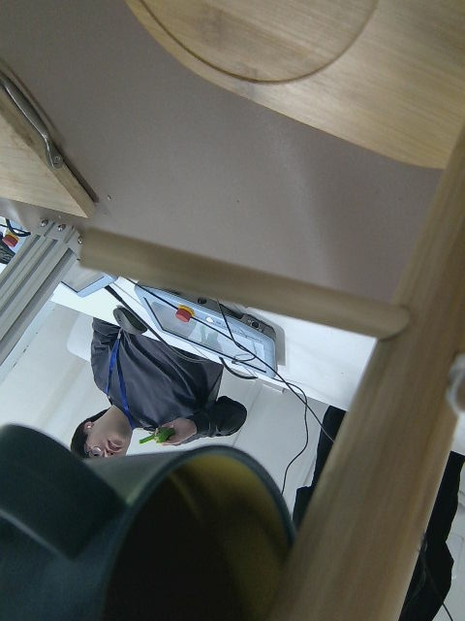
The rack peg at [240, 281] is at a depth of 111 millimeters.
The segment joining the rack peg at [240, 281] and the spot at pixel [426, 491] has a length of 66 millimeters.
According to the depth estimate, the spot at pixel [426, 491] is 105 millimeters from the camera.
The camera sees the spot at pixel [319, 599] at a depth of 93 millimeters.
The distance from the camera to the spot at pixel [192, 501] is 139 millimeters.
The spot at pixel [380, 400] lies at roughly 113 millimeters from the camera.
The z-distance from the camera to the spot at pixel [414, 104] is 189 millimeters.
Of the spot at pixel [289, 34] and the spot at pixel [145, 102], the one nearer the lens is the spot at pixel [289, 34].
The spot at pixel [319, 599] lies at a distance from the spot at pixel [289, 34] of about 200 millimeters.
